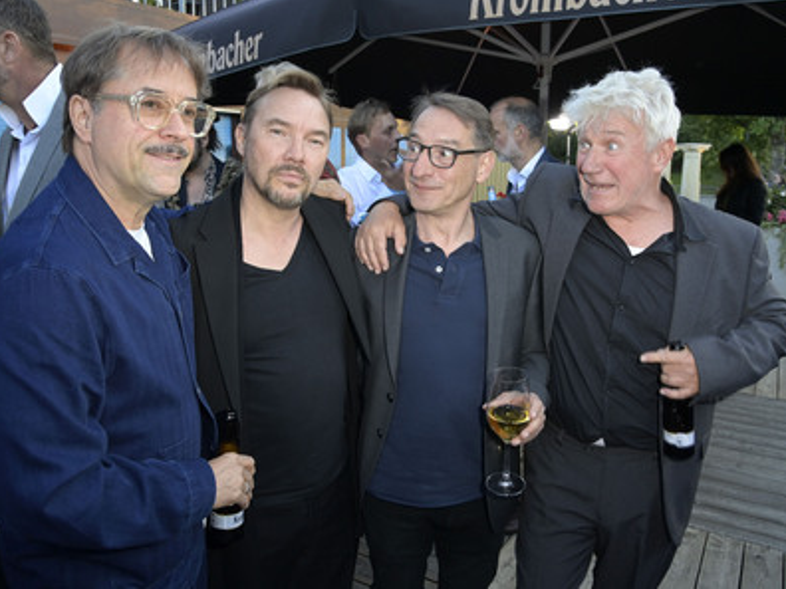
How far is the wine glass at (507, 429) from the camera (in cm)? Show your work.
Edges: (509, 366), (507, 498)
Actual size ≈ 22.9 cm
Size in pixels = sqrt((509 - 507)^2 + (498 - 366)^2) = 132 px
Focal length ≈ 600 px
Distance from the camera = focal length * actual size / size in pixels = 600 * 22.9 / 132 = 104.1 cm
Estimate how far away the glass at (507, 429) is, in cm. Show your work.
Edges: (509, 366), (507, 498)
Actual size ≈ 22.9 cm
Size in pixels = sqrt((509 - 507)^2 + (498 - 366)^2) = 132 px
Distance from the camera = focal length * actual size / size in pixels = 600 * 22.9 / 132 = 104.1 cm
